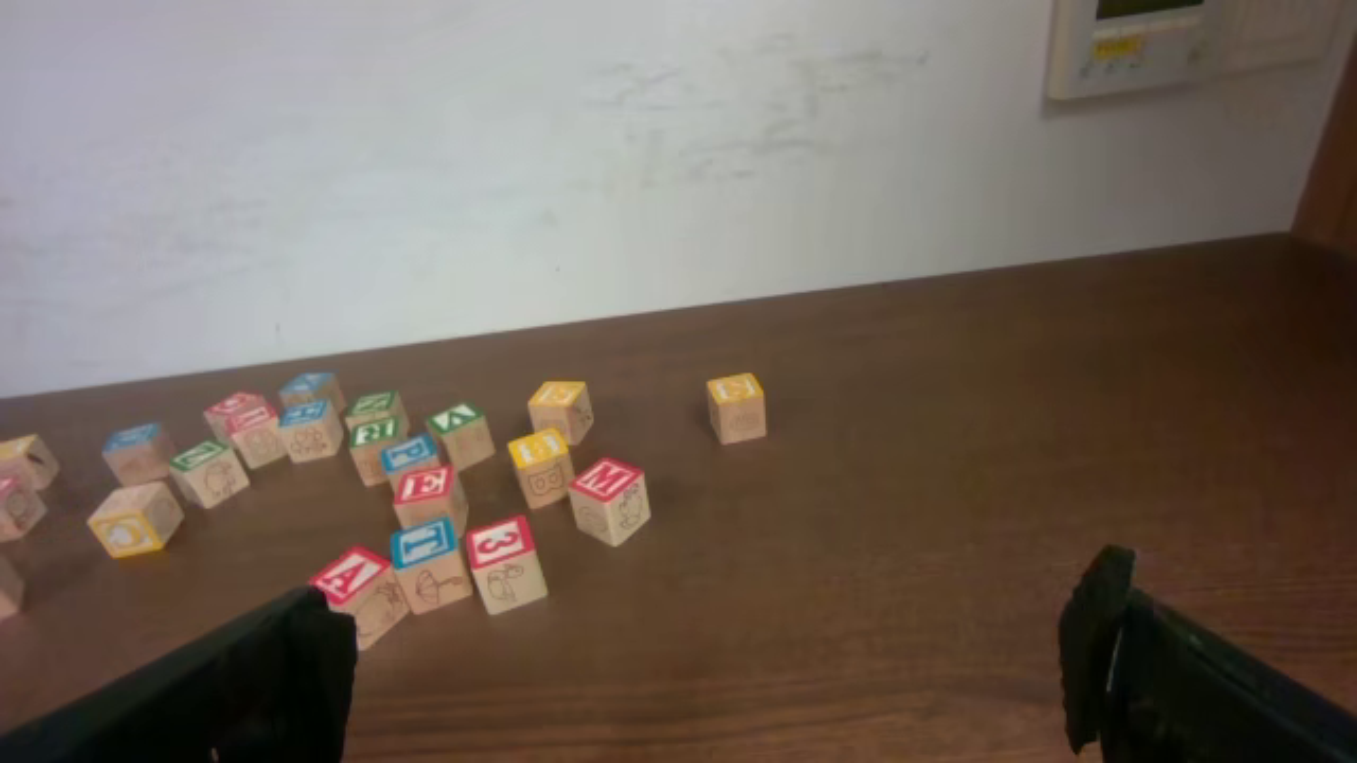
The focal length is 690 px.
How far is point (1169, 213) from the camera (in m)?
0.61
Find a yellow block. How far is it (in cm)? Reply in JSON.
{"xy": [535, 448], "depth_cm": 40.0}
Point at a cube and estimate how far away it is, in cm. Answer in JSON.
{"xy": [431, 571], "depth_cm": 32.8}
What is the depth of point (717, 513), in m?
0.38
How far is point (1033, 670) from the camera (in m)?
0.27
